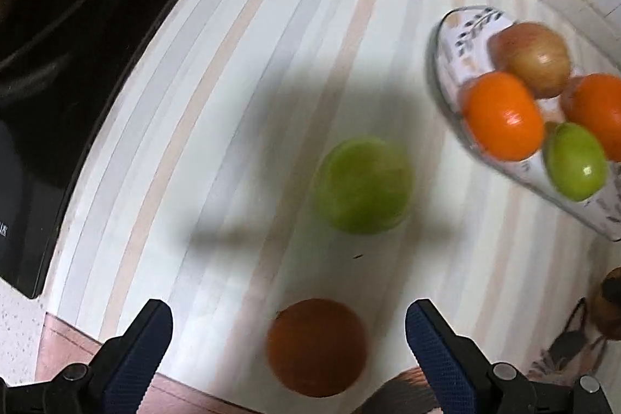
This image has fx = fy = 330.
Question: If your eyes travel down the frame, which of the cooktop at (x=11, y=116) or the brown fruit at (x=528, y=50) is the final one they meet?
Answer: The cooktop.

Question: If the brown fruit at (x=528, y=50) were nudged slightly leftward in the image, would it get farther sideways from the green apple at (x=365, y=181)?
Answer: No.

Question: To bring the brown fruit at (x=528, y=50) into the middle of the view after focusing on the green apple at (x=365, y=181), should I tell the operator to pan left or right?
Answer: Right.

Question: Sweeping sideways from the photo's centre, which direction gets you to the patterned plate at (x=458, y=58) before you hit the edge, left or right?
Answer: Right.

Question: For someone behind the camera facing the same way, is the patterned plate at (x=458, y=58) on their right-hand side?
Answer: Yes.

